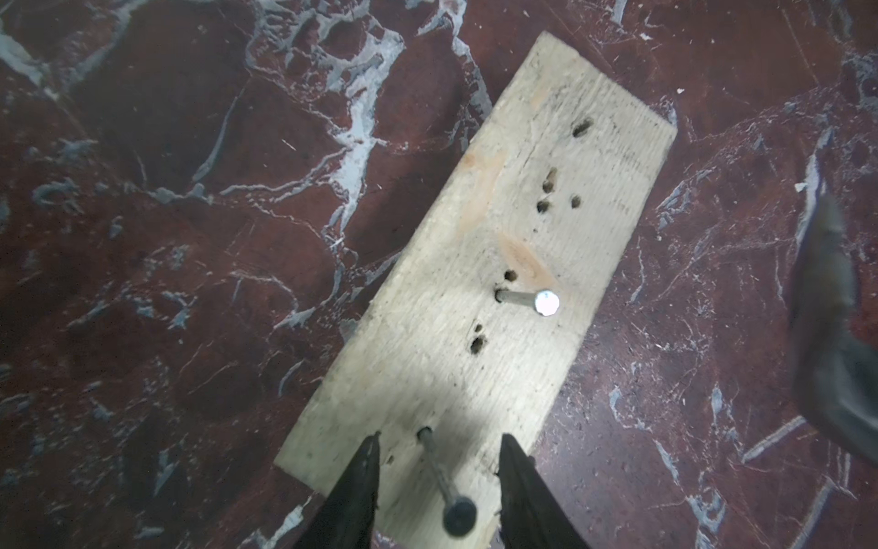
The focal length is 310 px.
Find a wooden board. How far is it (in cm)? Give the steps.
Pixel: (428, 331)
Edge pixels: (405, 247), (577, 353)
Apparent size = √((577 − 405)² + (353 − 247)²) = 202 px
Physical size ≈ 7.9 cm
Distance = focal length × physical size ÷ apparent size = 310 × 7.9 ÷ 202 = 12.1 cm
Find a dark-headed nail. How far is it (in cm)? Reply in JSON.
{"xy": [459, 516], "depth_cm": 6.8}
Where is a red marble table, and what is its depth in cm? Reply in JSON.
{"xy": [166, 238], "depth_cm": 14.3}
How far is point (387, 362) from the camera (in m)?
0.11
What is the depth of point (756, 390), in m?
0.18
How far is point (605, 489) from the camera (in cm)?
15.8
